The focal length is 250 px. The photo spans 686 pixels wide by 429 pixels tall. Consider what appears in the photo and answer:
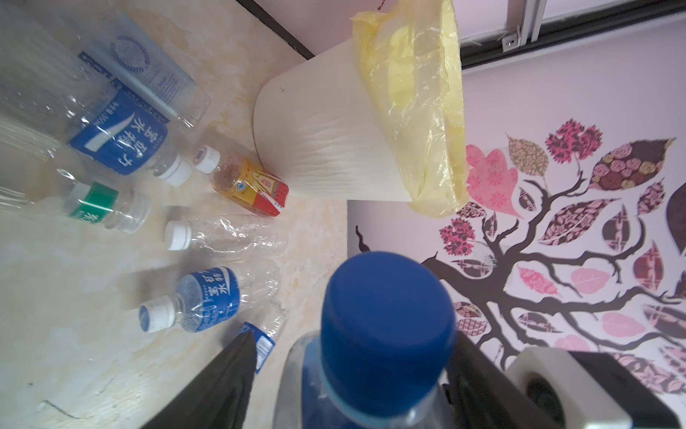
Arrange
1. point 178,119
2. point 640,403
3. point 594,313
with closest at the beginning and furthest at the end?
point 640,403, point 178,119, point 594,313

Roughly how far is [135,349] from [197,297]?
0.081 metres

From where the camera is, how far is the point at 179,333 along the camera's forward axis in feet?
1.047

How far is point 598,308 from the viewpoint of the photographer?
18.56 inches

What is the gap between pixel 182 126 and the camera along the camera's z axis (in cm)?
27.4

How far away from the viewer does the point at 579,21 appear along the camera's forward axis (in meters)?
0.462

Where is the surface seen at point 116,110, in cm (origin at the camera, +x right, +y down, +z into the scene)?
(-19.2, -8.3, 21.3)

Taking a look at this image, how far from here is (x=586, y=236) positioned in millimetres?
478

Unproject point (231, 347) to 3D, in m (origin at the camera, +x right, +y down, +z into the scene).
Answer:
(-0.036, 0.040, 0.083)

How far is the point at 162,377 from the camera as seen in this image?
304mm

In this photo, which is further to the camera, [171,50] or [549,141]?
[549,141]

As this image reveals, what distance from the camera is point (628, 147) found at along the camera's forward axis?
17.65 inches

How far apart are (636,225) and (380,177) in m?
0.504

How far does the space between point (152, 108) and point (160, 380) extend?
28.5 centimetres

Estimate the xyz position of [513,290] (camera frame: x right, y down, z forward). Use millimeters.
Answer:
(373, 154, 542)

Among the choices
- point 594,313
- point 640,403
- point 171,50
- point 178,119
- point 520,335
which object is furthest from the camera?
point 520,335

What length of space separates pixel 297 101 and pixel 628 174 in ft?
2.002

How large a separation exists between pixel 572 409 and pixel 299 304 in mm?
461

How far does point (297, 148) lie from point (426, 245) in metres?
0.424

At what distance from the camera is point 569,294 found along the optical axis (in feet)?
1.615

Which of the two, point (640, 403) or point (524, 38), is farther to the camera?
point (524, 38)

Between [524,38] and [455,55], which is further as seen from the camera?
[524,38]

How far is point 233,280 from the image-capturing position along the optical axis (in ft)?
1.045
